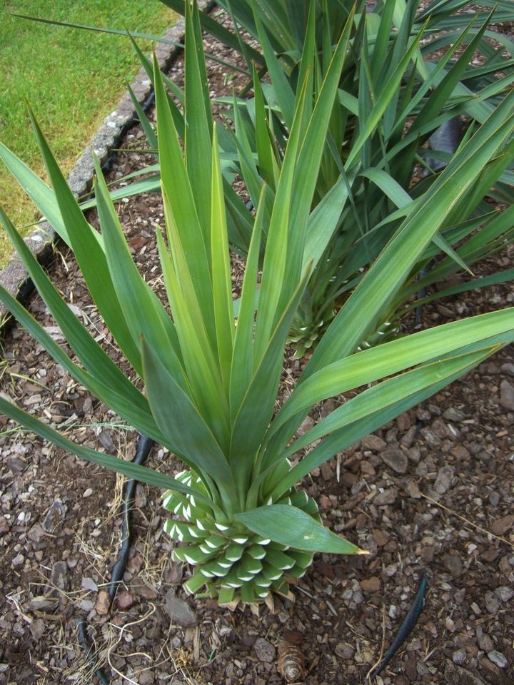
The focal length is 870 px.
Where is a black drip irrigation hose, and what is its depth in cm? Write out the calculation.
Pixel: (126, 515)
Edges: (111, 599), (144, 435)
Apparent span = √((144 − 111)² + (599 − 435)²) = 167 px
Actual span ≈ 28.3 cm
Depth = focal length × actual span ÷ apparent span = 870 × 28.3 ÷ 167 = 147.4 cm
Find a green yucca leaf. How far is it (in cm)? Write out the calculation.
Pixel: (295, 530)
Edges: (237, 514), (365, 553)
Apparent span = √((365 − 237)² + (553 − 514)²) = 134 px
Actual span ≈ 15.3 cm
Depth = focal length × actual span ÷ apparent span = 870 × 15.3 ÷ 134 = 99.3 cm
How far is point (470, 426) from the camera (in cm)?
155.0
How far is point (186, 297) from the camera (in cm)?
97.8
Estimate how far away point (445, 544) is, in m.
1.419
